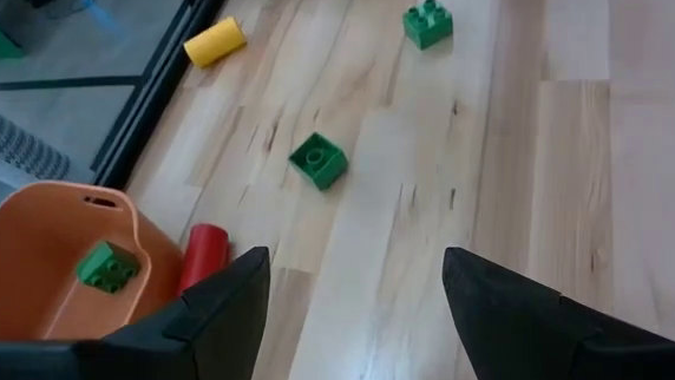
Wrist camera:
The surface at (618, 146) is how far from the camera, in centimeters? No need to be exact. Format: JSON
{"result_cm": 25}

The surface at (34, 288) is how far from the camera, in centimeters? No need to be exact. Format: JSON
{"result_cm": 30}

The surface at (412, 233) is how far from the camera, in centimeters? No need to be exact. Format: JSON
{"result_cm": 26}

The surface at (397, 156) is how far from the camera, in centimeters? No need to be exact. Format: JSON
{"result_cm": 30}

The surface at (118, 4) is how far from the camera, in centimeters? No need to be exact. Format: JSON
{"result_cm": 260}

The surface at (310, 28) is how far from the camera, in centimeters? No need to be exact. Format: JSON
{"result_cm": 41}

